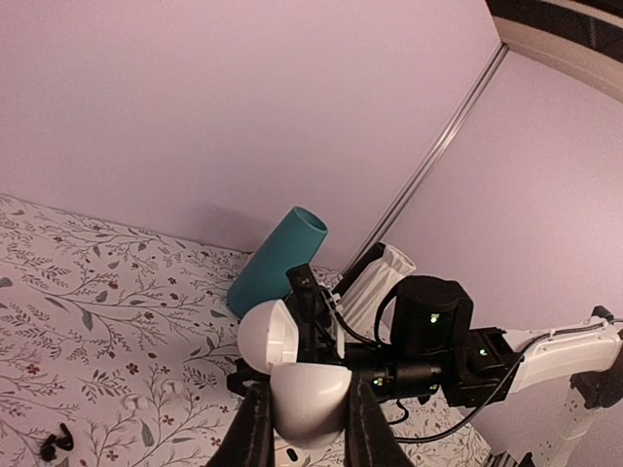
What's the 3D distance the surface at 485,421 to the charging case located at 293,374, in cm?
89.3 cm.
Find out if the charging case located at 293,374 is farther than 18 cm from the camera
No.
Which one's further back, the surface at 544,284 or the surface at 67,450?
The surface at 544,284.
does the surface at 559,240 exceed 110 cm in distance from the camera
No.
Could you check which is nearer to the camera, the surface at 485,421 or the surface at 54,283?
The surface at 54,283.
